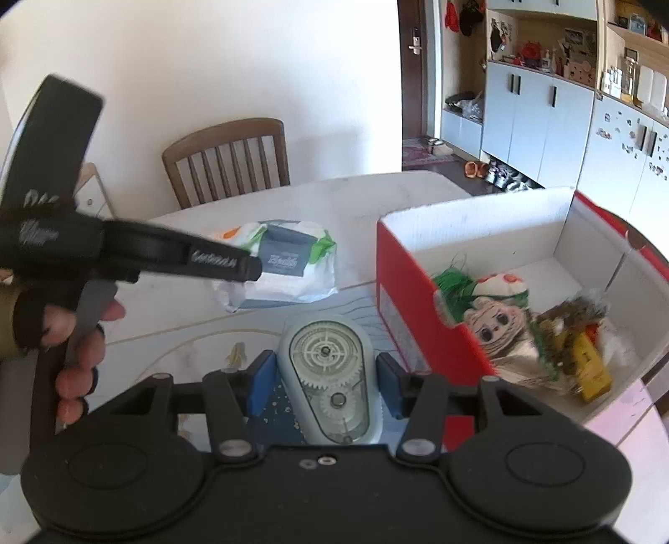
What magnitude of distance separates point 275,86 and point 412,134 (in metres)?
2.31

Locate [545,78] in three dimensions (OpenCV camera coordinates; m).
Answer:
(1.393, -1.331, 1.294)

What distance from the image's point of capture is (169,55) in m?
0.76

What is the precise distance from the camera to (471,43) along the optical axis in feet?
6.72

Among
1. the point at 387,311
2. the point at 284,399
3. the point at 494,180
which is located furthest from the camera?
the point at 494,180

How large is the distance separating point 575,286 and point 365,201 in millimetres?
345

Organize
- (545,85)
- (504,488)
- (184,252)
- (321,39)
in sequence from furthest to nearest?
(545,85) → (321,39) → (184,252) → (504,488)

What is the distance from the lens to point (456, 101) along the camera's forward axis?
2.36 metres

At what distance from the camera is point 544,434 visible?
52mm

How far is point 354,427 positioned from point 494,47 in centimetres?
271.5

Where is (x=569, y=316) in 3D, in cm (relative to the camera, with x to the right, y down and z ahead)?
(22.3, 2.9, 22.4)

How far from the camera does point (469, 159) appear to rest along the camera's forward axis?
94.68 inches

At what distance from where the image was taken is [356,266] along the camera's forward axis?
14.81 inches

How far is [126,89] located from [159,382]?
122.6 cm

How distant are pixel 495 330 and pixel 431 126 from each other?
3098 millimetres

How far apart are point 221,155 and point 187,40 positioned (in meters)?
0.48

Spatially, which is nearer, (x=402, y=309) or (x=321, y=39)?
(x=402, y=309)

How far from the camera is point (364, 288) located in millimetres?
347

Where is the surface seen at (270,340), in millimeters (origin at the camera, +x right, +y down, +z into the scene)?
(-58, 55, 304)

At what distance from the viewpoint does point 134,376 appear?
276 mm

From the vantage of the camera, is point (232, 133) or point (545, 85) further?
point (545, 85)

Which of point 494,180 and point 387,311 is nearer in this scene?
point 387,311

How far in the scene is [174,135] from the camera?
3.189 ft
